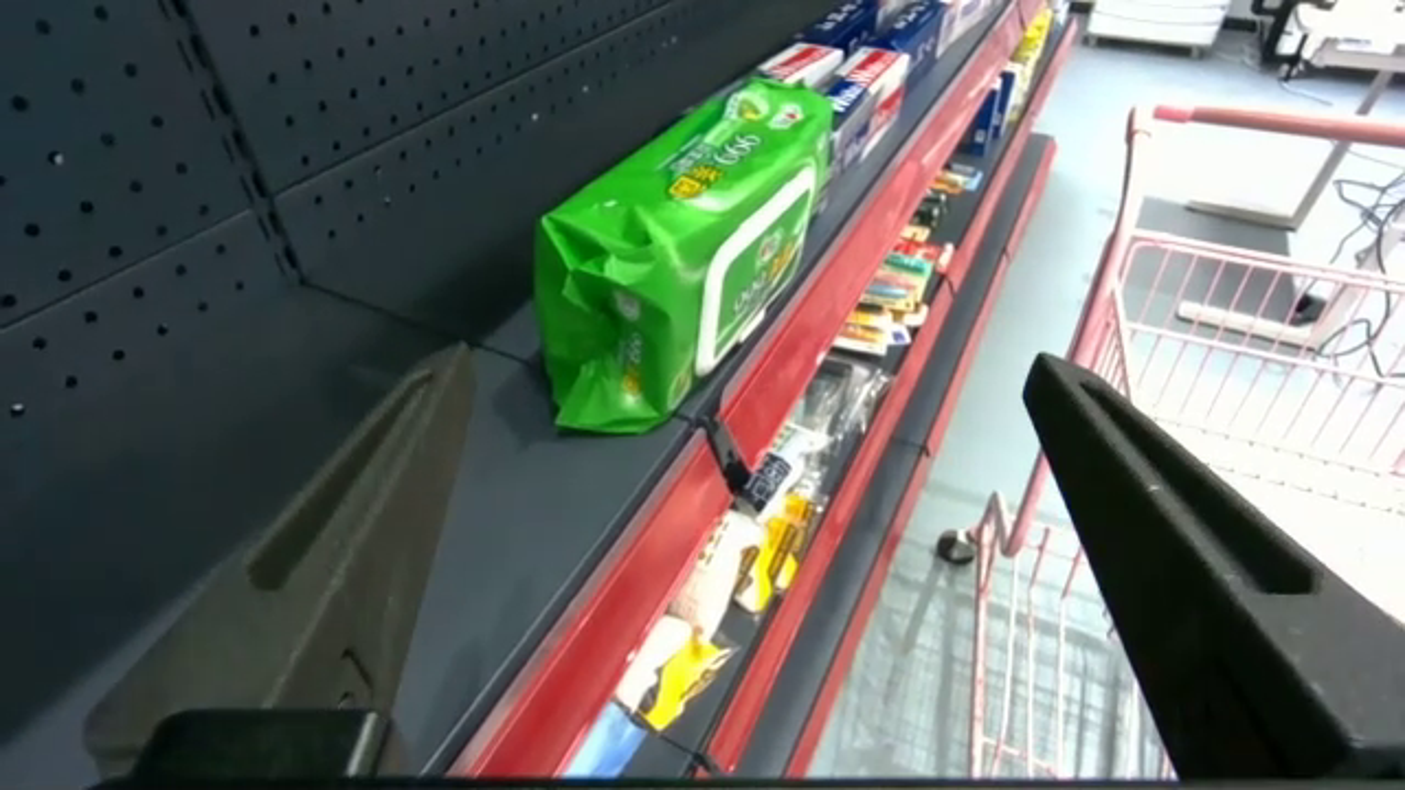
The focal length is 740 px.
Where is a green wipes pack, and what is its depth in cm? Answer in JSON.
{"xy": [692, 242], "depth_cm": 29.8}
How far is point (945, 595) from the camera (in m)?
1.32
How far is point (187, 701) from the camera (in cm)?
6.7
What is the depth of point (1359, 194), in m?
2.40
